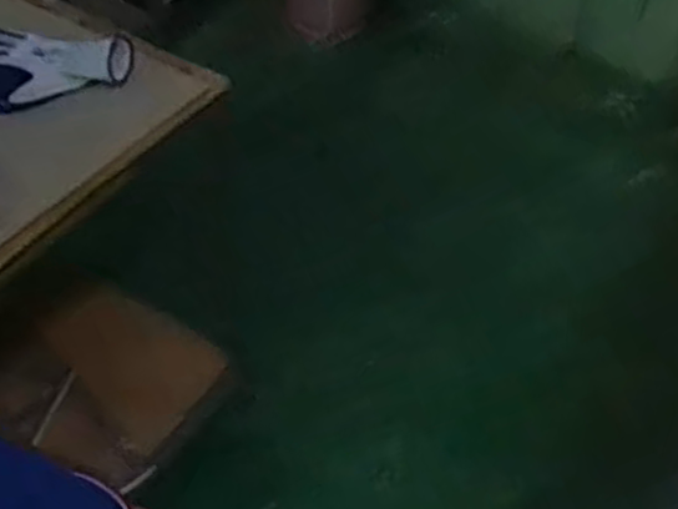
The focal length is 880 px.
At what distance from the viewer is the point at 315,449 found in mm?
1819

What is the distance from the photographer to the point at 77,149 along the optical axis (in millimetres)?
1129

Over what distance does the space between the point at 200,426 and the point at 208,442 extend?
0.039 metres

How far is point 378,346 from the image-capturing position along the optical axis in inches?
77.65

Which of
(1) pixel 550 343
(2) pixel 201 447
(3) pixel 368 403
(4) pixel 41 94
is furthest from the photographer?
(1) pixel 550 343

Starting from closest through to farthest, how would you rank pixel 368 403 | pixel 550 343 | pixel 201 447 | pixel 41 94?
pixel 41 94 → pixel 201 447 → pixel 368 403 → pixel 550 343

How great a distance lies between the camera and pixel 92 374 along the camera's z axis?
1.728 meters

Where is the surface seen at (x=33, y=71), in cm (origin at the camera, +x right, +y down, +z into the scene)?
(-37.8, -22.5, 107.9)

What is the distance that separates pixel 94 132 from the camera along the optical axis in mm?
1121

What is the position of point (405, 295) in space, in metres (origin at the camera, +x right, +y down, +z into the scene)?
(0.153, 0.093, 2.025)

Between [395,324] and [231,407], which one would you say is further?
[395,324]

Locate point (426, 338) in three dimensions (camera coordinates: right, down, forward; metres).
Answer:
(0.195, 0.187, 1.968)

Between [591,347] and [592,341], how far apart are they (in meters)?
0.030

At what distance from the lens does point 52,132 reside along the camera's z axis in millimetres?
1117

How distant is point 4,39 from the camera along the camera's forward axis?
1073mm

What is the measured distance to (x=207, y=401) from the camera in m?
1.731

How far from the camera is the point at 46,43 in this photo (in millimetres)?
1096

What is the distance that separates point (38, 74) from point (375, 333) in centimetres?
106.9

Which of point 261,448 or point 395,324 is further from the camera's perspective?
point 395,324

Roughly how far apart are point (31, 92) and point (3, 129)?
6.2 cm

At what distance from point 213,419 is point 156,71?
844mm

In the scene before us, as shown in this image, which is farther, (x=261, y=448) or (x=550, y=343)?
(x=550, y=343)

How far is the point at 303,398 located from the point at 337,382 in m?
0.140
